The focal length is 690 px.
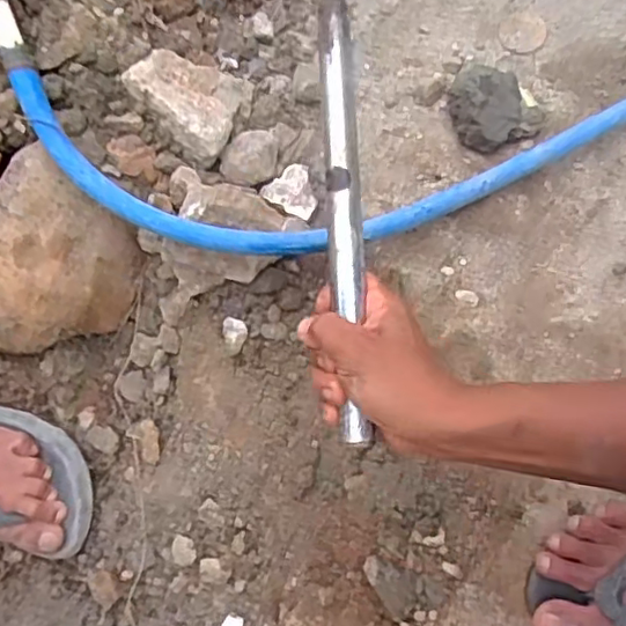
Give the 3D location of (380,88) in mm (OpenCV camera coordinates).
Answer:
(78, -260, 772)

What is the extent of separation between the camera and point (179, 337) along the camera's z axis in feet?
2.362

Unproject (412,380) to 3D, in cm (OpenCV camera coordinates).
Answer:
(6.3, 4.1, 43.2)

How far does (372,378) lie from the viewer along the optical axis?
0.434m

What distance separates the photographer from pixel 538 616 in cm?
56.2

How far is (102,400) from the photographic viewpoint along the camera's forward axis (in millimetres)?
731

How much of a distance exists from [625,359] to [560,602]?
22.5cm

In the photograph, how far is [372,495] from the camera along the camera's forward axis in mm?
639

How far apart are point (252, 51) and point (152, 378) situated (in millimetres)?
381

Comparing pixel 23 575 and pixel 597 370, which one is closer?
pixel 597 370

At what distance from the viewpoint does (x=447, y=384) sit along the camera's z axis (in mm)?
434

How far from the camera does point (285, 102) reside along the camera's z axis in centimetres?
75.9

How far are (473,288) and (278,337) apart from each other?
20.4 centimetres

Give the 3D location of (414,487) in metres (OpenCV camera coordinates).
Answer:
(0.093, 0.156, 0.634)

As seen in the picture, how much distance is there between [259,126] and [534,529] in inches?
19.11

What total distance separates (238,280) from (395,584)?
317 millimetres

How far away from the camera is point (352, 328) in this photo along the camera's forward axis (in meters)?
0.457

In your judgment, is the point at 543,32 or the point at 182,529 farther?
the point at 543,32

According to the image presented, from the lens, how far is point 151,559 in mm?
704

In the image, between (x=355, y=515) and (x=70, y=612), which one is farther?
(x=70, y=612)

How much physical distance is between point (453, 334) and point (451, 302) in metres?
0.034
